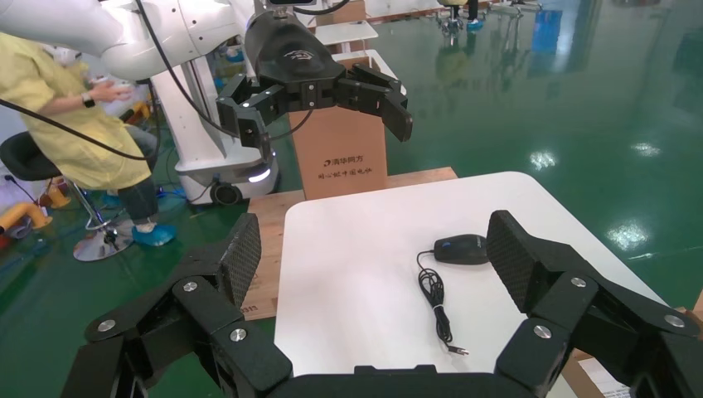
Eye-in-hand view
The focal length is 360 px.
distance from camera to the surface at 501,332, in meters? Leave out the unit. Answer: 0.519
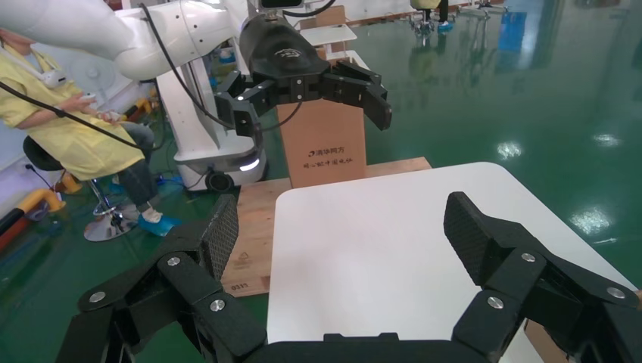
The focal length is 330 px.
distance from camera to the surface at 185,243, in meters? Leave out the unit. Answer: 0.109
